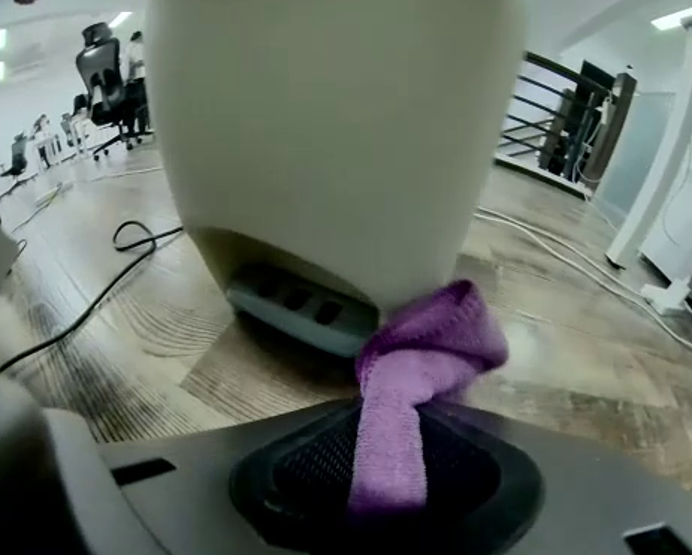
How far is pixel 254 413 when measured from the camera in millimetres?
136

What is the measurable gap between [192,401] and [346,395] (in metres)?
0.11

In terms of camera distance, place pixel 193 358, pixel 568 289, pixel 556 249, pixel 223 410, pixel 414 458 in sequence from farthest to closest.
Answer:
pixel 556 249 → pixel 568 289 → pixel 193 358 → pixel 223 410 → pixel 414 458

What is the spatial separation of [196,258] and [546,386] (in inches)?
16.00

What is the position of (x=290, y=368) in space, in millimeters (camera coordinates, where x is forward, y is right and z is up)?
(164, -43, -68)

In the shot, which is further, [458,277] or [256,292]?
[458,277]

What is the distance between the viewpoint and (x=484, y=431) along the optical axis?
0.06m

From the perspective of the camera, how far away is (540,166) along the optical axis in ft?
7.35

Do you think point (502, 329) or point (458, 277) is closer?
point (502, 329)

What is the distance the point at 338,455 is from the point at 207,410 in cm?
11.4

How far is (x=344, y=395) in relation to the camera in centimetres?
14.7

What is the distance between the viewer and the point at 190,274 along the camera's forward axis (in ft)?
0.82

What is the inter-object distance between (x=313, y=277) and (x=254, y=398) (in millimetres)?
100

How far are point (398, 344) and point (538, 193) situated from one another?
126.7cm

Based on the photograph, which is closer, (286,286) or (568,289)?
(286,286)

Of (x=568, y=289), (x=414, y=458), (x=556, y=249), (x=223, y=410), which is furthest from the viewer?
(x=556, y=249)

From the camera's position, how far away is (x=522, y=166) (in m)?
1.41

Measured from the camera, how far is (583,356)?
0.501ft

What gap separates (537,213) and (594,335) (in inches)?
21.75

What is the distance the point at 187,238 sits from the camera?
1.029 feet

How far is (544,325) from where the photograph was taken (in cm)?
19.1

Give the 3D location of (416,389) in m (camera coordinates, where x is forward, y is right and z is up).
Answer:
(0.088, 0.029, -0.049)

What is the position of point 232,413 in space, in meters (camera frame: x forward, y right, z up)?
(0.135, -0.080, -0.089)
